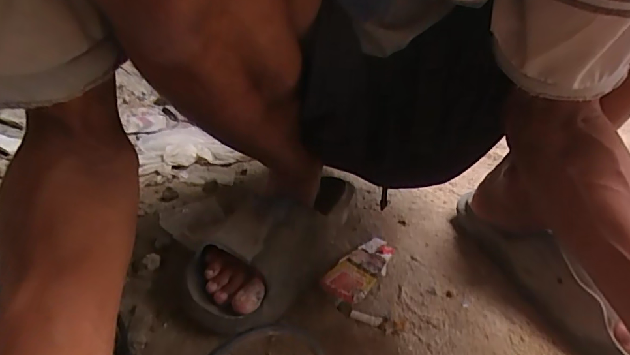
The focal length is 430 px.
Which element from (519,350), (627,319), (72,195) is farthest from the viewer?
(519,350)

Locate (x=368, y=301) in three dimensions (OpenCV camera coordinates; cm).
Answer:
(5.9, 13.7, 47.7)

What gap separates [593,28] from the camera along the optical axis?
10.90 inches

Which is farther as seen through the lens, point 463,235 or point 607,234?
point 463,235

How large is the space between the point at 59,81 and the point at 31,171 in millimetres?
61

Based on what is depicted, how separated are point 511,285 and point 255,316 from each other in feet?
0.961

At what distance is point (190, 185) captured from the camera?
2.271 ft

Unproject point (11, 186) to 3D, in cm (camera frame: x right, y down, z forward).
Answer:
(-18.6, 0.5, 26.6)

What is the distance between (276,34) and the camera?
0.873ft

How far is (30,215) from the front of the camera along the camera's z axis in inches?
9.09

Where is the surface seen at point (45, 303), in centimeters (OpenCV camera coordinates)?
(-12.0, 5.6, 19.3)

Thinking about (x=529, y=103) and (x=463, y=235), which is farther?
(x=463, y=235)

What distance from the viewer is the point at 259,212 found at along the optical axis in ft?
1.724

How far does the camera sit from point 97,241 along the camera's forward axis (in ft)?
0.795

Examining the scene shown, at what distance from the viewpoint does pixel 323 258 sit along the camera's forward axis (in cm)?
52.3

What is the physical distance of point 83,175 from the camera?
27.5 cm

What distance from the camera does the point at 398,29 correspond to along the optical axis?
36.2cm

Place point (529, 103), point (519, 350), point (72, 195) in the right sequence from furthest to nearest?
point (519, 350) > point (529, 103) > point (72, 195)

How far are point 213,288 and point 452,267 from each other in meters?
0.285

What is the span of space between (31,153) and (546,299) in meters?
0.495

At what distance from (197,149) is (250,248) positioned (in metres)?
0.350

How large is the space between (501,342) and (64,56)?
44.3cm
